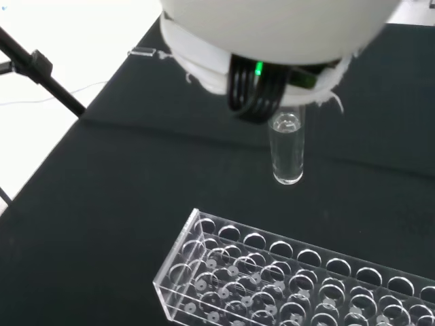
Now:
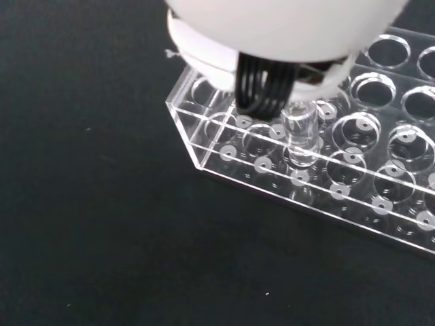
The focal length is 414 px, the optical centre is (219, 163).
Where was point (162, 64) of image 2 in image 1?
[146, 241]
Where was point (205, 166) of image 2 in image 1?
[174, 318]
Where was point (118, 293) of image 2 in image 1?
out of view
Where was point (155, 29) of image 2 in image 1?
[142, 216]
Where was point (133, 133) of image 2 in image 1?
[124, 294]
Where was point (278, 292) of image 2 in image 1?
out of view
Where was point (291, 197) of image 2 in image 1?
out of view
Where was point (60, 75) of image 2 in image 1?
[72, 249]
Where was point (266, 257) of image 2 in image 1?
out of view
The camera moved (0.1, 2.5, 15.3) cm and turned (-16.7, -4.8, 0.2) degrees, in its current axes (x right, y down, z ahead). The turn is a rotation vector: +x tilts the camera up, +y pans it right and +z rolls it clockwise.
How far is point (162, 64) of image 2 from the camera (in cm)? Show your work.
Same point in image 1: (146, 241)
Lens distortion: small
Without the rotation = (146, 241) rotated by (16.7, 4.8, -0.2) degrees = (182, 119)
Shift in y = 119 - 64 = 55 px
Pixels from centre = 119 - 163 = -44 px
Depth = (focal length · move down - pixels from centre · move ahead) / shift = (414 · 2.5 - (-44) · 15.3) / 55 = (1035 - (-673.2)) / 55 = 1708.2 / 55 = 31.1 cm
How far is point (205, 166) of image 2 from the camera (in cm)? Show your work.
Same point in image 1: (174, 318)
Lens distortion: small
Without the rotation = (174, 318) rotated by (16.7, 4.8, -0.2) degrees = (211, 190)
Shift in y = 190 - 166 = 24 px
Pixels from centre = 190 - 163 = 27 px
Depth = (focal length · move down - pixels from centre · move ahead) / shift = (414 · 2.5 - 27 · 15.3) / 24 = (1035 - 413.1) / 24 = 621.9 / 24 = 25.9 cm
